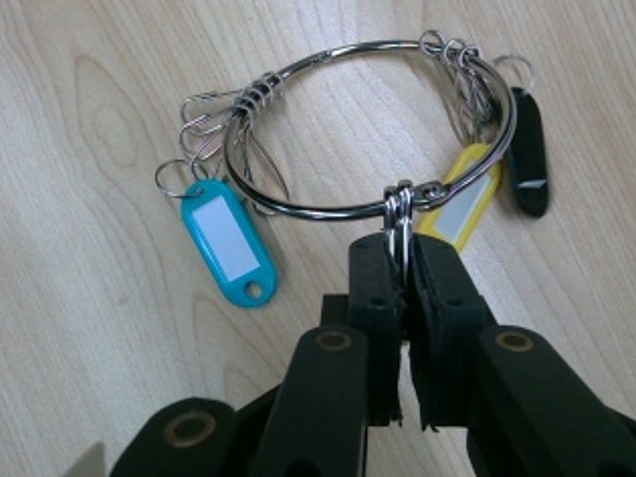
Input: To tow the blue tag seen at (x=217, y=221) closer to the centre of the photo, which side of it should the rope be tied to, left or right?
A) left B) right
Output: B
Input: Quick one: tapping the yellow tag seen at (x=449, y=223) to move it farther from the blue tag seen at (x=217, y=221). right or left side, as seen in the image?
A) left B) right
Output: A
